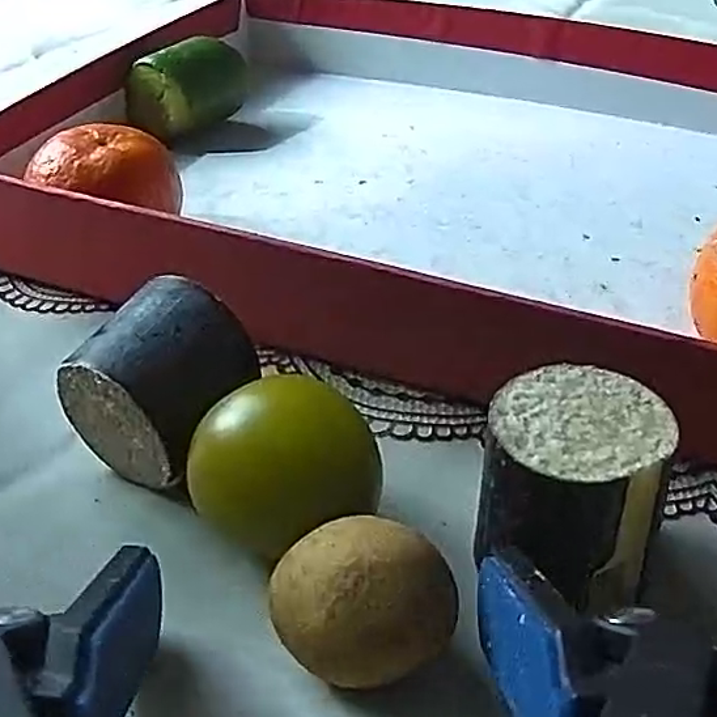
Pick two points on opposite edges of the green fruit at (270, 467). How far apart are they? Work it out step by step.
Actual size ≈ 3.5 cm
Edge pixels: (193, 507), (364, 420)
Apparent size = sqrt((364 - 193)^2 + (507 - 420)^2) = 192 px
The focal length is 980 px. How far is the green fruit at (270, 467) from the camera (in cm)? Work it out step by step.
Depth = focal length * actual size / apparent size = 980 * 3.5 / 192 = 17.9 cm
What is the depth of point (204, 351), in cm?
19.2
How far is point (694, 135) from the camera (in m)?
0.335
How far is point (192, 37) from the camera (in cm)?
37.1
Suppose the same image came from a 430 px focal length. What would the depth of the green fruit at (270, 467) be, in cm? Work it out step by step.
Depth = focal length * actual size / apparent size = 430 * 3.5 / 192 = 7.8 cm
